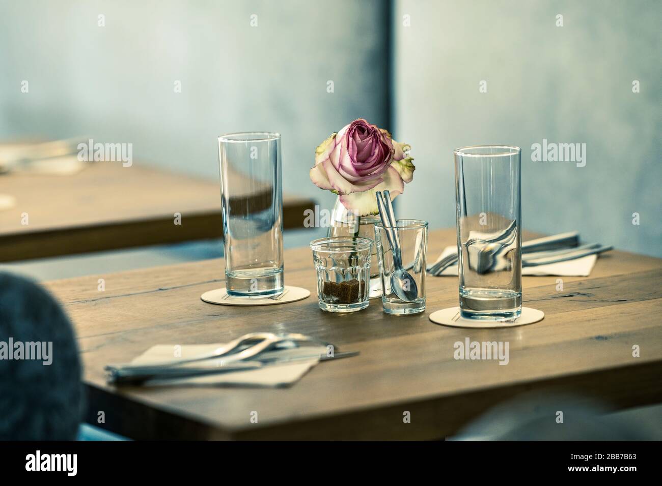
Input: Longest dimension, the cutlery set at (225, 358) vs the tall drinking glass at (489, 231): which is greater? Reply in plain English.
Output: The cutlery set is the larger one.
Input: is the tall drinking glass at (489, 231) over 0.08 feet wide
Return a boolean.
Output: True
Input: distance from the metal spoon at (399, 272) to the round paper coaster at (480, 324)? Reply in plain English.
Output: ~0.3 feet
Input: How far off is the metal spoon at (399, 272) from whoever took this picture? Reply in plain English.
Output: Approximately 4.3 feet.
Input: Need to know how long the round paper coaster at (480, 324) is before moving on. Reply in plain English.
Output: Estimated 0.4 feet.
